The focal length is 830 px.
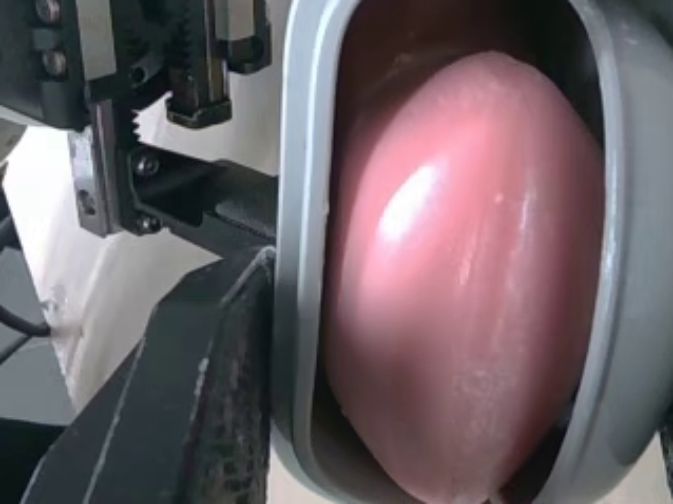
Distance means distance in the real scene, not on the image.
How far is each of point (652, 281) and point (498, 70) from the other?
2.2cm

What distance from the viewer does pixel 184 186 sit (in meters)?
0.177

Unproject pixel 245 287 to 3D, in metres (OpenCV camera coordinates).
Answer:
(-0.008, 0.003, 0.077)

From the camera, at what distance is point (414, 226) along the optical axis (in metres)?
0.069

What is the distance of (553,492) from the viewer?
0.074 m

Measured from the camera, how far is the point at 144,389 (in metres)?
0.068

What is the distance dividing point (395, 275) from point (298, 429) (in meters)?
0.022

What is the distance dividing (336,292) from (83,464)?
2.6cm

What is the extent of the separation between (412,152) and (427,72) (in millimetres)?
11

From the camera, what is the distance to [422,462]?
7.5 centimetres

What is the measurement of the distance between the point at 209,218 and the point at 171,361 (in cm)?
10.4

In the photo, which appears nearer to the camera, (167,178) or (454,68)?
(454,68)

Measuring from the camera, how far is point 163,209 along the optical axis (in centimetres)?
17.4

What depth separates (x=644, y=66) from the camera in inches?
2.67

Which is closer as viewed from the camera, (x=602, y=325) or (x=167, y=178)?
(x=602, y=325)

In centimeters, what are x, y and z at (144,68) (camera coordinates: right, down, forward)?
(-4.0, -3.8, 17.2)

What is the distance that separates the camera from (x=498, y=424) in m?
0.071

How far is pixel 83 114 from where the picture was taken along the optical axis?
0.163m

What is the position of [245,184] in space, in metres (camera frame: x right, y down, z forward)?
(-0.019, -0.015, 0.177)
